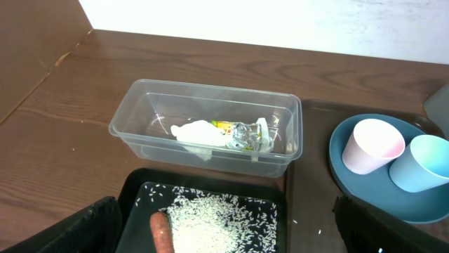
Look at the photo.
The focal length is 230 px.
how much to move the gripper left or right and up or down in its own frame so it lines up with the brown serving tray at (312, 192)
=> right 15.2cm, down 20.8cm
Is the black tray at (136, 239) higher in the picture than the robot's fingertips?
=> no
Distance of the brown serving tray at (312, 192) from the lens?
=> 40.0cm
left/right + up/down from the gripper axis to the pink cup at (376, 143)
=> right 25.2cm, down 11.9cm
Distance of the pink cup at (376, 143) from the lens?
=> 37.9cm
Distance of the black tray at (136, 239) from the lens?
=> 36.2cm
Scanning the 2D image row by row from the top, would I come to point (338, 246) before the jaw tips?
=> no
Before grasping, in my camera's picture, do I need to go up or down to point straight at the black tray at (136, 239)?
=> down
